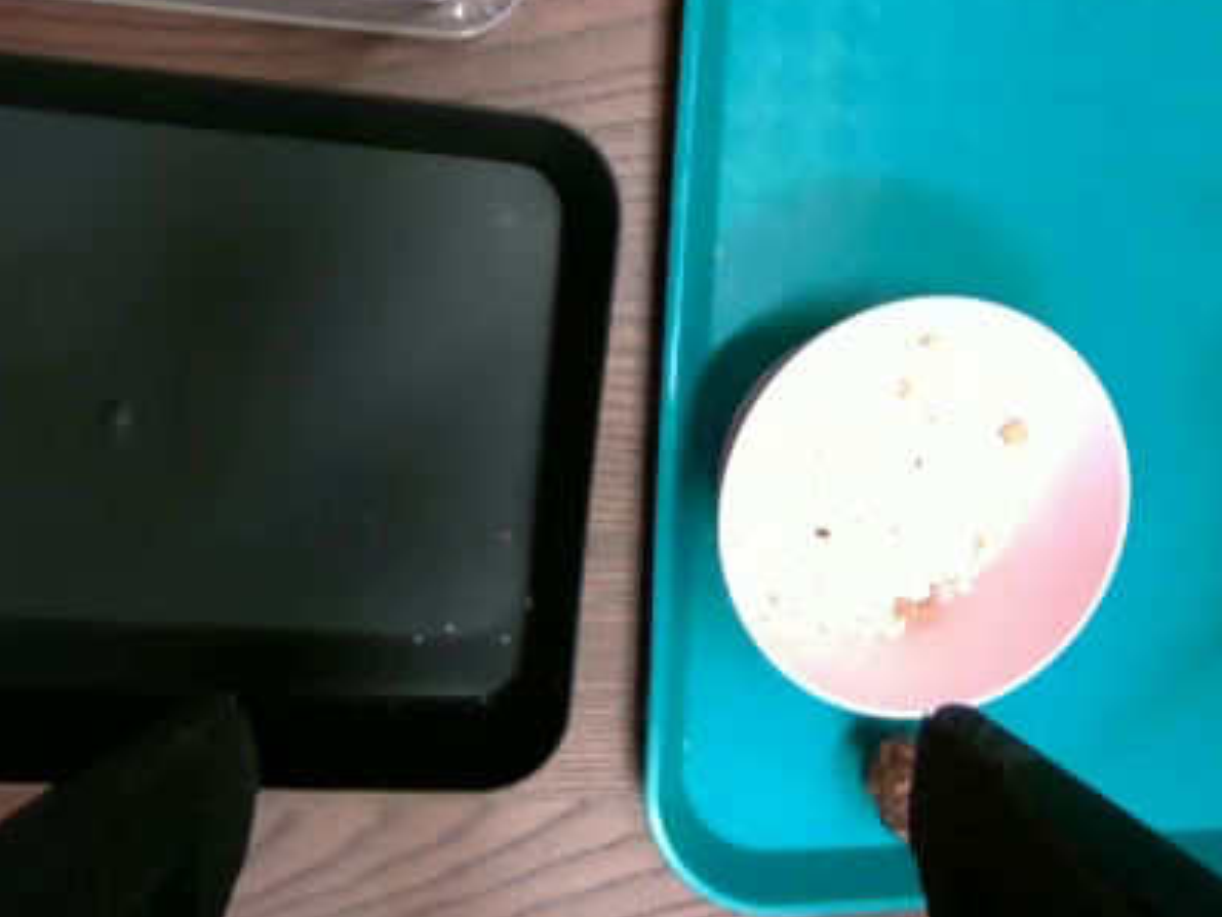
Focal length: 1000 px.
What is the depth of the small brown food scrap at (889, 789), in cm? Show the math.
True size ~ 2.7 cm
Endpoints: (889, 740), (889, 826)
Size in pixels = 826 - 740 = 86 px
Distance from the camera = focal length * true size / size in pixels = 1000 * 2.7 / 86 = 31.4 cm
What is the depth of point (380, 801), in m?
0.317
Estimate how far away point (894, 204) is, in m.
0.311
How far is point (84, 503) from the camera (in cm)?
28.8
